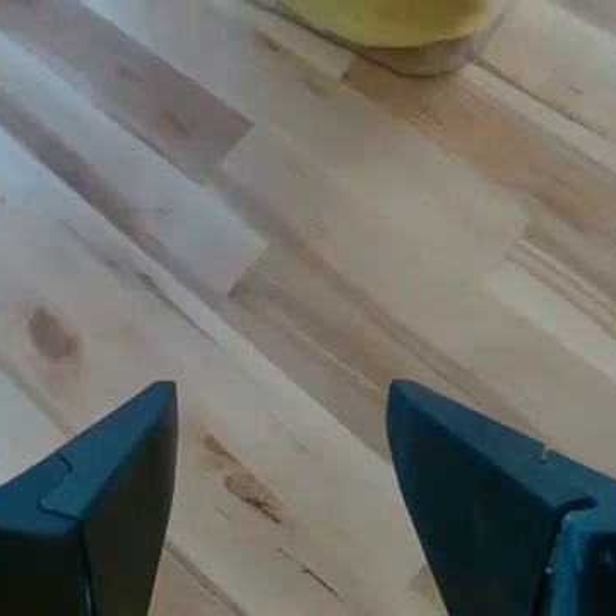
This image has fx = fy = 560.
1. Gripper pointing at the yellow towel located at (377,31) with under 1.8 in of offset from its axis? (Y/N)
N
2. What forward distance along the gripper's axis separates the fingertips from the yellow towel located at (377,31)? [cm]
21.7 cm
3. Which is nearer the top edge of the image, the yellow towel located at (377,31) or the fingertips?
the yellow towel located at (377,31)
